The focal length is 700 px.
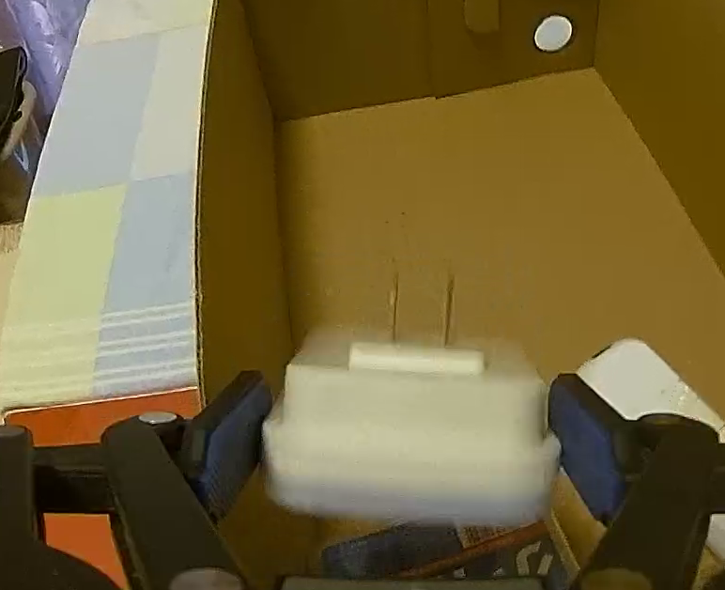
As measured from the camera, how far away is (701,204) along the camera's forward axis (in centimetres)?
31.7

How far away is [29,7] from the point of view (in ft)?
4.522

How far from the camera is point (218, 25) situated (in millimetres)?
270

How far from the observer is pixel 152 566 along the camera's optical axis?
0.223ft

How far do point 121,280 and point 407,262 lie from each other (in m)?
0.152

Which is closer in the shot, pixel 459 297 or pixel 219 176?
pixel 219 176

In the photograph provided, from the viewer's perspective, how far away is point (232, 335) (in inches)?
8.13

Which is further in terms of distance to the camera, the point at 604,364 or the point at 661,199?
the point at 661,199

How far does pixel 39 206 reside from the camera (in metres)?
0.406

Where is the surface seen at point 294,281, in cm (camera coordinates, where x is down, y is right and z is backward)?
(-0.6, -3.3, -34.4)

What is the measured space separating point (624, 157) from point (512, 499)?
0.291 metres

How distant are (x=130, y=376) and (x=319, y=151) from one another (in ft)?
0.545

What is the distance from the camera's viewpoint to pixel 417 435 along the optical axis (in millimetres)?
128

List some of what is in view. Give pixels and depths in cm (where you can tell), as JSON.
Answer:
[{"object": "white plug adapter", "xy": [412, 446], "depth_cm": 12.7}, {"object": "open cardboard box", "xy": [241, 181]}]

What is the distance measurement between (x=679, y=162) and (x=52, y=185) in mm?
372

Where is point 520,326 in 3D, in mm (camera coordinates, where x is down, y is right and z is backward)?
(15, 71, -312)

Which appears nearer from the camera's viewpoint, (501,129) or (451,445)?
(451,445)

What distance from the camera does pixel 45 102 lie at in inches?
61.07
